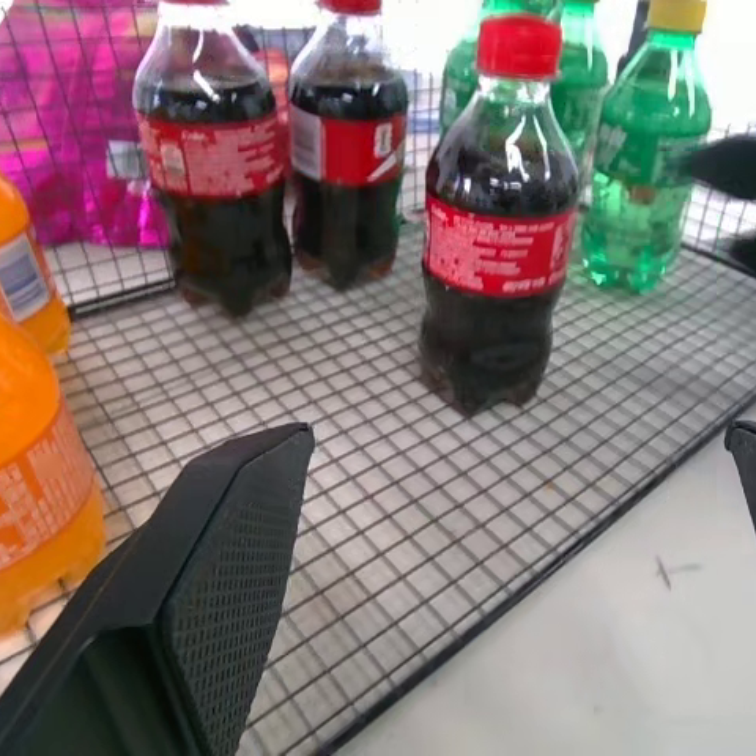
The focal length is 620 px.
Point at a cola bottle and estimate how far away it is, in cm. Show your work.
Location: (214, 140)
Edge pixels: (149, 169), (287, 138)
Apparent span = √((287 − 149)² + (169 − 138)²) = 141 px
Actual span ≈ 6.4 cm
Depth = focal length × actual span / apparent span = 620 × 6.4 / 141 = 28.1 cm
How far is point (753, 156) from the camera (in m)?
0.264
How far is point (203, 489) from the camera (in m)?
0.073
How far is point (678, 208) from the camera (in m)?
0.358
